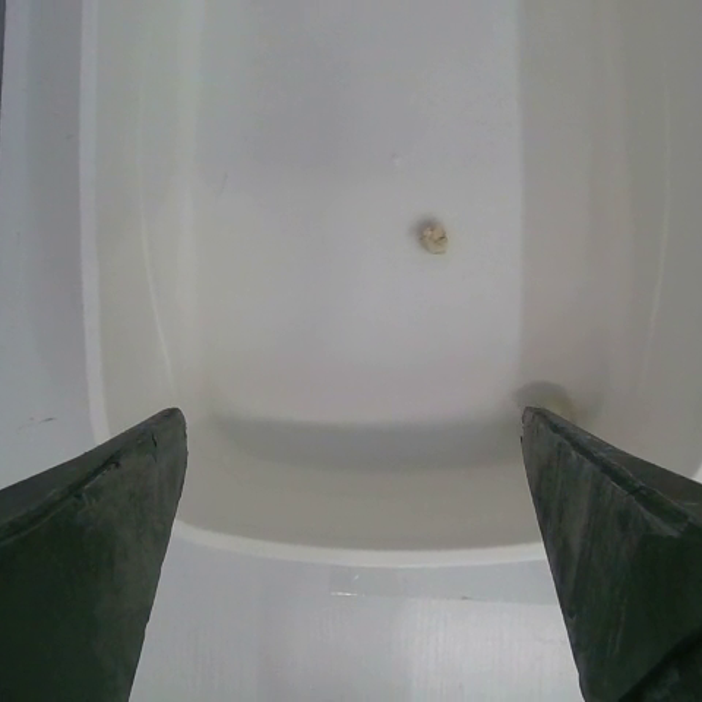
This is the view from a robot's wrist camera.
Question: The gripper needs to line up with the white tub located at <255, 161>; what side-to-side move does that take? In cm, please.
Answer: Left: 6.8 centimeters.

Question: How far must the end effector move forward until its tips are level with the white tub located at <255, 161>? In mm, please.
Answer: 264 millimeters.

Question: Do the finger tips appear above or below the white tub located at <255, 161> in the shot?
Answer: Below.

